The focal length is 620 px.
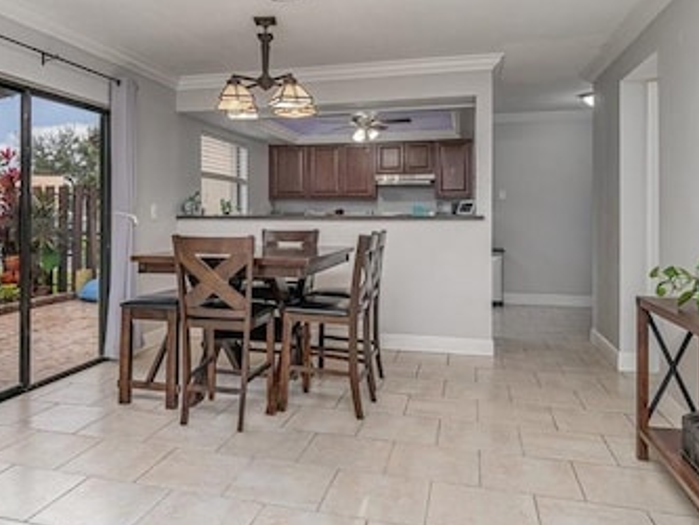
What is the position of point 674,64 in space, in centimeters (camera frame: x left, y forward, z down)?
(-175, 346, -109)

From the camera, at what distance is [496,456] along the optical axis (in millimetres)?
3050

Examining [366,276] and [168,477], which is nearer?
[168,477]

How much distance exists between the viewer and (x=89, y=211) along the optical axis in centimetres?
439

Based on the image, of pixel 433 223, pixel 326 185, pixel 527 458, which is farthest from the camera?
pixel 326 185

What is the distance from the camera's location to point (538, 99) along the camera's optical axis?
22.7 feet

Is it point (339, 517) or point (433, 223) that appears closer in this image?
point (339, 517)

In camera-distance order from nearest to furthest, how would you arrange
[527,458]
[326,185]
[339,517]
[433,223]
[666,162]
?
[339,517]
[527,458]
[666,162]
[433,223]
[326,185]

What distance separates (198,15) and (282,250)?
63.3 inches

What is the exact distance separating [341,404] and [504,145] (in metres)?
5.25

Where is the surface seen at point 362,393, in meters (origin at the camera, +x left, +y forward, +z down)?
(-0.06, 4.03, 0.82)

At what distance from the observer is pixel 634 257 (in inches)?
184

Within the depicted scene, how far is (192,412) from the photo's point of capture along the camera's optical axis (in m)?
3.53

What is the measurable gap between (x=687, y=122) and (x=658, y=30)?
82 centimetres

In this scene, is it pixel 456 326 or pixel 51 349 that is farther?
pixel 456 326

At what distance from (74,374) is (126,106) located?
2000 mm

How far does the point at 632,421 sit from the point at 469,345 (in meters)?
1.71

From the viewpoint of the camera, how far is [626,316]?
475 cm

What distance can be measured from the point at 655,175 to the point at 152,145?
3.89 meters

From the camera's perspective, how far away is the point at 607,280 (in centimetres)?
522

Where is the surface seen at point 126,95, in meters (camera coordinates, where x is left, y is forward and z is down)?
(1.71, 4.46, -1.28)

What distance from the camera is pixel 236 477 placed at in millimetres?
2713

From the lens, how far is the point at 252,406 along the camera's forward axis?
12.1 feet
